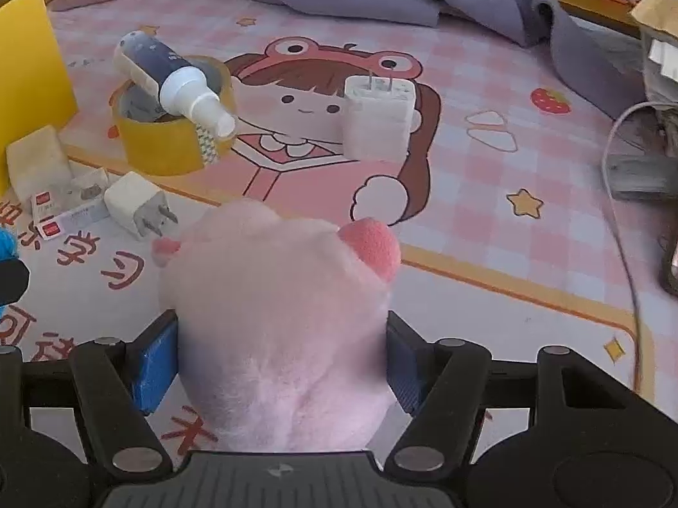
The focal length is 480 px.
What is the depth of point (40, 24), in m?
0.309
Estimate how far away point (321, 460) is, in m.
0.056
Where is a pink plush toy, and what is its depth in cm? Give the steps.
Pixel: (280, 312)
Opposite edges: (179, 326), (386, 326)
Size in pixels = 386 - 179 = 207 px
Actual size ~ 5.3 cm
Distance from the camera = focal length * actual size / size in pixels = 480 * 5.3 / 207 = 12.3 cm
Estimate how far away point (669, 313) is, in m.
0.211
